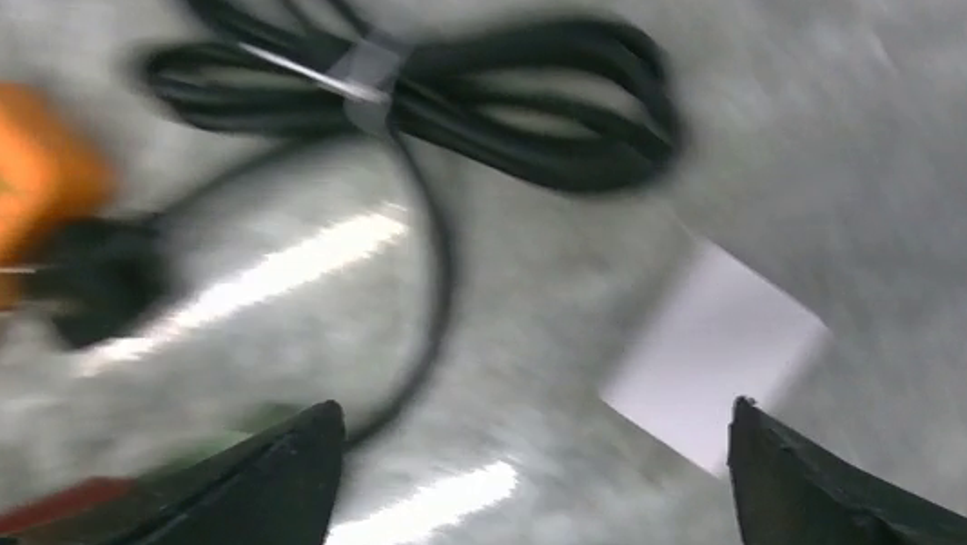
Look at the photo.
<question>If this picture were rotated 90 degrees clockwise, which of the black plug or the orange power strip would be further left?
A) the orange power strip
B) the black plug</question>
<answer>B)</answer>
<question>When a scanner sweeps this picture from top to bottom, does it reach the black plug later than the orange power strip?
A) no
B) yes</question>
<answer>B)</answer>
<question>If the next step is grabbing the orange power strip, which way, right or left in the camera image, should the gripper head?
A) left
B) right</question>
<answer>A)</answer>
